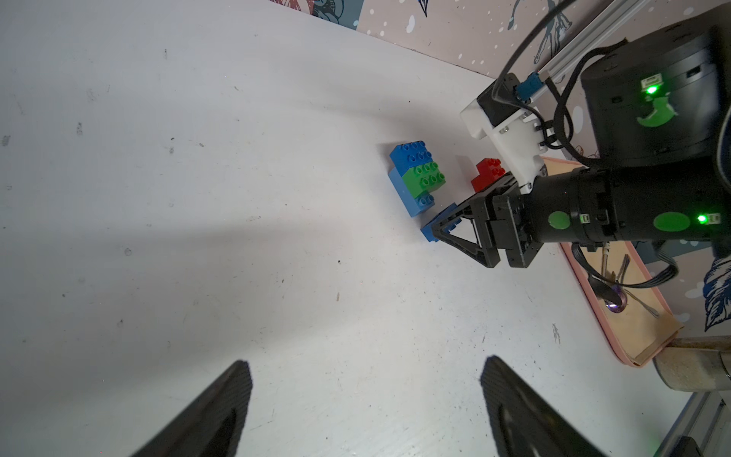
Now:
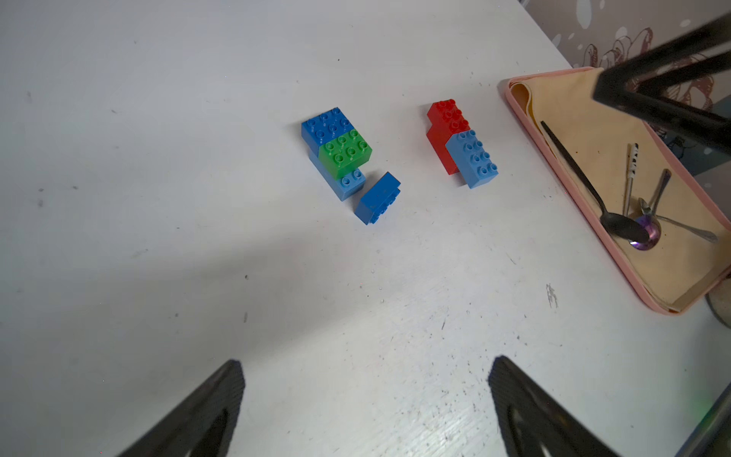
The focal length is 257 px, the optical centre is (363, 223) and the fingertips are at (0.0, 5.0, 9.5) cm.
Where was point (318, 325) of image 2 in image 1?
[393, 317]
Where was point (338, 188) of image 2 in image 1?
[412, 205]
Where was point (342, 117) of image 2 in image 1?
[425, 150]
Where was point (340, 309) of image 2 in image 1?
[409, 307]
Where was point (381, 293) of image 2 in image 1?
[439, 301]
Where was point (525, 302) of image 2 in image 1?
[538, 334]
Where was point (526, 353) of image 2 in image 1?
[540, 375]
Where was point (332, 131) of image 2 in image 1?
[420, 159]
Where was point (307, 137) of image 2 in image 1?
[398, 157]
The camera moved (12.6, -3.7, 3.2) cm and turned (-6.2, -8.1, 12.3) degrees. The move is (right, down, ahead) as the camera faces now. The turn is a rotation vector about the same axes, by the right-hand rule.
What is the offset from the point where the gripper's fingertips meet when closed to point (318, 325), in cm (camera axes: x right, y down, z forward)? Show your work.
In image 1: (393, 317)
Lens distortion: small
With the camera's turn undone = (393, 317) rotated by (6.2, 8.1, -12.3) degrees = (446, 277)
Disparity in x = 446 − 318 = 128 px
Pixels from centre = 446 − 363 = 83 px
Depth = (focal length × move right − pixels from centre × move ahead) ÷ disparity = (257 × 12.6 − 83 × 3.2) ÷ 128 = (3238.2 − 265.6) ÷ 128 = 2972.6 ÷ 128 = 23.2 cm
Right of the camera ≈ -4.1 cm
Down from the camera ≈ 8.7 cm
From the fingertips = (right, down, depth) − fingertips = (-4.1, 8.7, 23.2) − (0.0, 5.0, 9.5) = (-4.1, 3.7, 13.7) cm
Between the fingers? no
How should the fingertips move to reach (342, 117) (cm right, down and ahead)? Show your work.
In image 1: (425, 150)
Lens distortion: small
With the camera's turn undone = (425, 150) rotated by (6.2, 8.1, -12.3) degrees = (446, 98)
Disparity in x = 446 − 342 = 104 px
Pixels from centre = 446 − 363 = 83 px
Depth = (focal length × move right − pixels from centre × move ahead) ÷ disparity = (257 × 12.6 − 83 × 3.2) ÷ 104 = (3238.2 − 265.6) ÷ 104 = 2972.6 ÷ 104 = 28.6 cm
Right of the camera ≈ -2.4 cm
Down from the camera ≈ -11.0 cm
From the fingertips = (right, down, depth) − fingertips = (-2.4, -11.0, 28.6) − (0.0, 5.0, 9.5) = (-2.4, -16.0, 19.1) cm
Between the fingers? no
